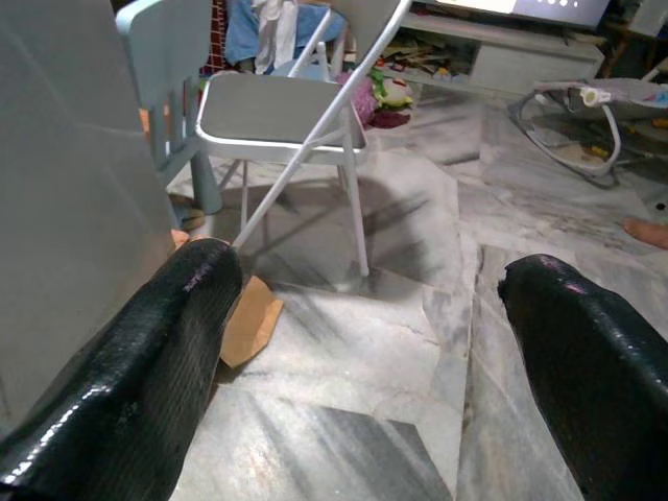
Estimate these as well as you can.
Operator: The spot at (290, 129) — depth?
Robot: 904 mm
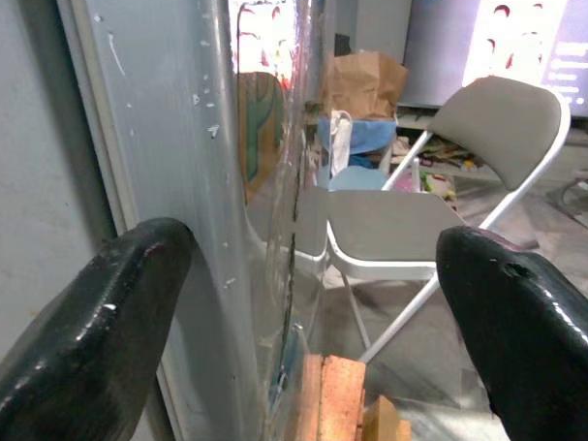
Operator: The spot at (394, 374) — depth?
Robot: 1038 mm
